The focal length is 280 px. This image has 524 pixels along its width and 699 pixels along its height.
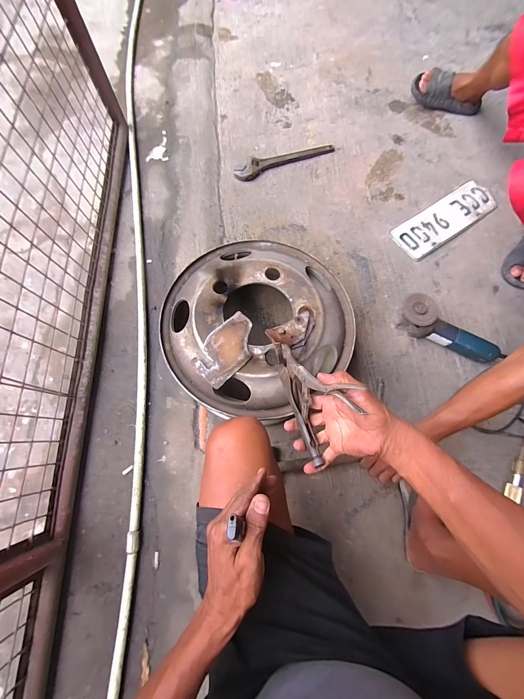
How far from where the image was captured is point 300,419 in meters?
0.448

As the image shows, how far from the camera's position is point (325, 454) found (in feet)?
1.376

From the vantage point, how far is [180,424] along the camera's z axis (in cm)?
71.3

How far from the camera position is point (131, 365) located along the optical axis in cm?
78.1

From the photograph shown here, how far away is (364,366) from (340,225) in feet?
1.633

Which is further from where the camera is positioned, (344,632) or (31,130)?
(31,130)

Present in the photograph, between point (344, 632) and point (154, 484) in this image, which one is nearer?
point (344, 632)

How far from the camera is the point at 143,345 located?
78.5 centimetres

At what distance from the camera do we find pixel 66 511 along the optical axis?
2.134 feet

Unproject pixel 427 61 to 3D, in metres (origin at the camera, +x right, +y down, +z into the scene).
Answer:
(0.729, -1.267, 1.212)

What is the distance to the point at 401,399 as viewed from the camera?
0.761 meters

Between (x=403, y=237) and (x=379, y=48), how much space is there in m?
1.050

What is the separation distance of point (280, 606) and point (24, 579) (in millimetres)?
530

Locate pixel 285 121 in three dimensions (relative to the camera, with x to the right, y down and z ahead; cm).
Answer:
(9.3, -90.5, 109.3)

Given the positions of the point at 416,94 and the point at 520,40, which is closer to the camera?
the point at 520,40

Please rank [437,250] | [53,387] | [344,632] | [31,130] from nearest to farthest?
1. [344,632]
2. [31,130]
3. [53,387]
4. [437,250]

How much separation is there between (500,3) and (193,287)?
220.7 centimetres

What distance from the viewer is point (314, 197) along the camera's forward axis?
3.194ft

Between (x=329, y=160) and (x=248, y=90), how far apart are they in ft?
1.659

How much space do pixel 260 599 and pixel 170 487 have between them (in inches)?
15.09

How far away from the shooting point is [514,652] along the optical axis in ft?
1.115

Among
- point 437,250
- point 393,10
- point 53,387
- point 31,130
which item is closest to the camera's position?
point 31,130

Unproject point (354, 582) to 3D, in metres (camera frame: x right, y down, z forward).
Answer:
(0.216, 0.543, 0.642)
